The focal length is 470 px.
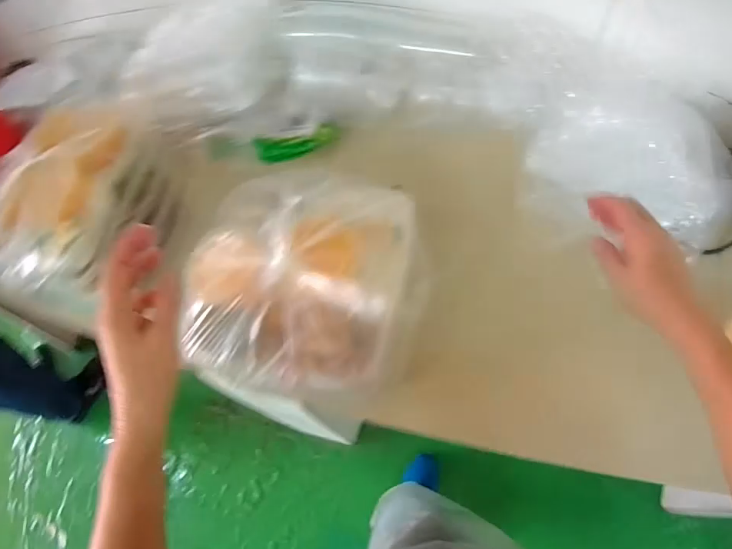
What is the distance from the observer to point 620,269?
1.111ft

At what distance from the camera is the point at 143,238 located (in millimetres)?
342

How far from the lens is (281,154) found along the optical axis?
0.688 m

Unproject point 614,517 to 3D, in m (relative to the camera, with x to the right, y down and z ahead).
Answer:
(0.666, 0.651, 1.025)

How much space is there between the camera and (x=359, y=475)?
1.240 metres

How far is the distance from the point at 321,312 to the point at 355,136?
324mm

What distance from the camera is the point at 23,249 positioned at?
0.454 metres

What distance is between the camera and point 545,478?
105.9 centimetres

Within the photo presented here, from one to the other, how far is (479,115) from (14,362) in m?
1.807

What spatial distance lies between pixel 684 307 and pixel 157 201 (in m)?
0.631

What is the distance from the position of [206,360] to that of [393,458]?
0.963 m

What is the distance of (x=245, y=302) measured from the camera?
448 mm

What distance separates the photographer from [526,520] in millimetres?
1055

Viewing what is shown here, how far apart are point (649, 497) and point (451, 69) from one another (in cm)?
122.5

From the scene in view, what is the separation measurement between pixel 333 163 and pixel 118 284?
434 mm

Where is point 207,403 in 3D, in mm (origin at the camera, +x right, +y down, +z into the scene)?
(-486, 373, 1334)

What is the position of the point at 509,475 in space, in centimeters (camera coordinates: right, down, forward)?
(35.8, 50.6, 107.4)

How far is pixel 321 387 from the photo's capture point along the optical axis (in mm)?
475
